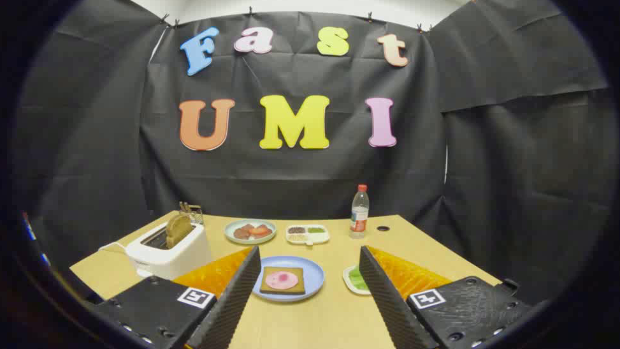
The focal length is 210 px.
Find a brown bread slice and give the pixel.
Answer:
(179, 229)

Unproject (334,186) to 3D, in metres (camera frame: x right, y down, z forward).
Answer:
(0.127, 0.074, 1.082)

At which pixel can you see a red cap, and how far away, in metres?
(362, 188), 0.724 metres

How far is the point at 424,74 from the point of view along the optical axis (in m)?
0.988

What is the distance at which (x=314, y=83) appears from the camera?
1.014m

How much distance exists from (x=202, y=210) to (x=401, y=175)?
3.737 feet

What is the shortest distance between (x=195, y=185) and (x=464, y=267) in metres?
1.242

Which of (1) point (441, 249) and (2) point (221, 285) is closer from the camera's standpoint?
(2) point (221, 285)

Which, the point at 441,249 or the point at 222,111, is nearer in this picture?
the point at 441,249

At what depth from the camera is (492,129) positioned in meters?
0.652

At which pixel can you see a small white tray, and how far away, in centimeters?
(347, 279), 45.9 centimeters

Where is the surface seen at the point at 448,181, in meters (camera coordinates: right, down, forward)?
(0.816, 0.066, 1.013)

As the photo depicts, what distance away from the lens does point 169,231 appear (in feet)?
1.074

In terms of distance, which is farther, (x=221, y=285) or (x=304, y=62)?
(x=304, y=62)

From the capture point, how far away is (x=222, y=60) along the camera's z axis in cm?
95.4

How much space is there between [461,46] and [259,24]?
49.42 inches

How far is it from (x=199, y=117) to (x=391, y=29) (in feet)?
4.542

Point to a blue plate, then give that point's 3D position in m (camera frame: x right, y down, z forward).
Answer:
[313,288], at (0.004, 0.316, 0.424)

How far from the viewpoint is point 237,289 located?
9.2cm

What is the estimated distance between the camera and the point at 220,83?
38.47 inches

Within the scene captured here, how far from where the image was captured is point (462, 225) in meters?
0.864
